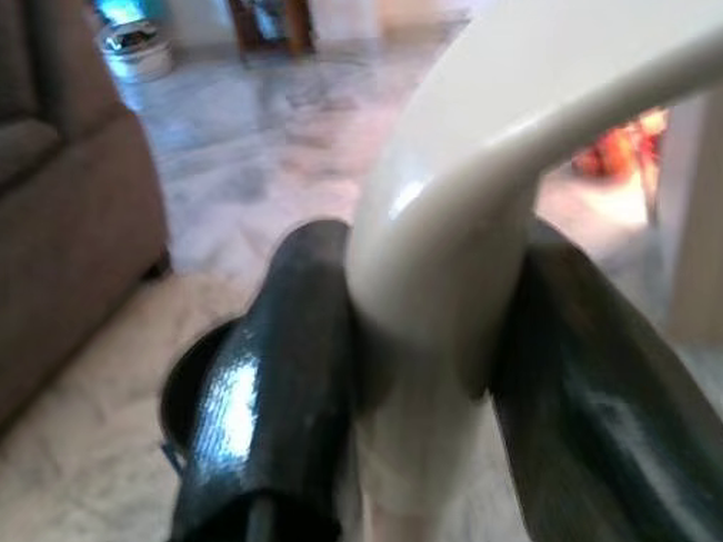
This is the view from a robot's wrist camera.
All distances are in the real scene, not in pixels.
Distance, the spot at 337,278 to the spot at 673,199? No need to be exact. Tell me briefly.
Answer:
Roughly 1.11 m.
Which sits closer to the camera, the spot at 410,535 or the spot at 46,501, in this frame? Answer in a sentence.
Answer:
It's the spot at 410,535.
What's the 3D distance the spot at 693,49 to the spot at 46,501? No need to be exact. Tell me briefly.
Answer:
Straight line: 1.20 m.
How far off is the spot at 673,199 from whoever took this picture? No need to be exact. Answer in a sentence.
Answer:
It's 1.03 m away.
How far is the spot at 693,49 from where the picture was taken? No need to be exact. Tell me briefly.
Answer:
Maybe 0.07 m.
